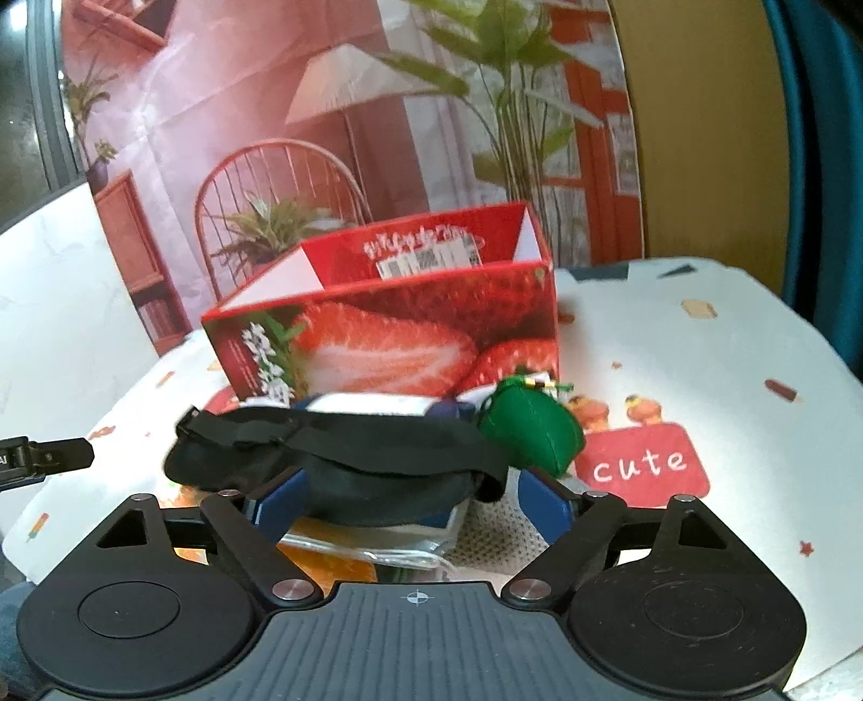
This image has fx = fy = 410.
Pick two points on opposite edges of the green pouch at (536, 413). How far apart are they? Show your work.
Physical size ~ 6.0 cm
Edges: (517, 468), (549, 379)
Apparent size = sqrt((549 - 517)**2 + (468 - 379)**2) = 95 px
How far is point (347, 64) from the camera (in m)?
0.54
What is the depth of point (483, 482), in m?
0.16
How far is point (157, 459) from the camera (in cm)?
38.6
